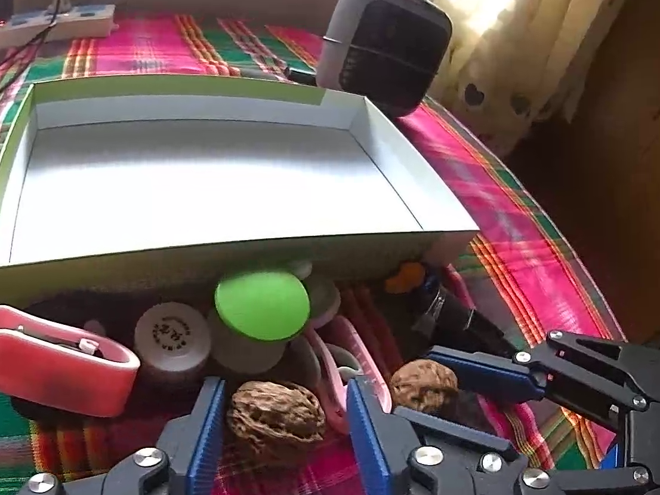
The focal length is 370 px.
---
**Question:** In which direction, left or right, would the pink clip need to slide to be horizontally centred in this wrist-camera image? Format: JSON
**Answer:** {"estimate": "right"}

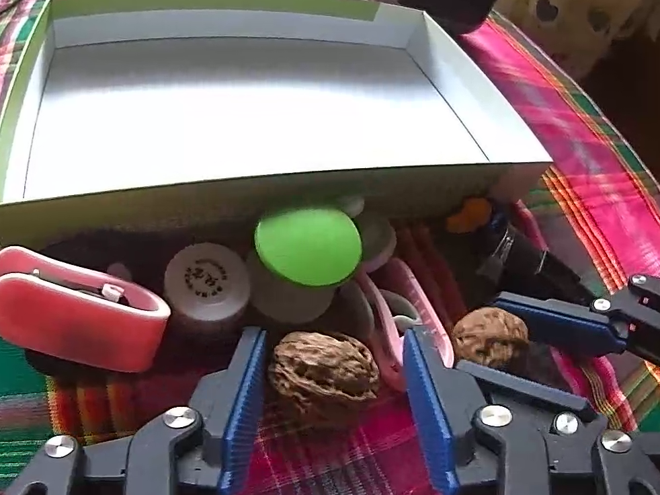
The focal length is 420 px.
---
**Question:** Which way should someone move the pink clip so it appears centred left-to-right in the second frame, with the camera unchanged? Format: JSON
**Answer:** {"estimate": "right"}

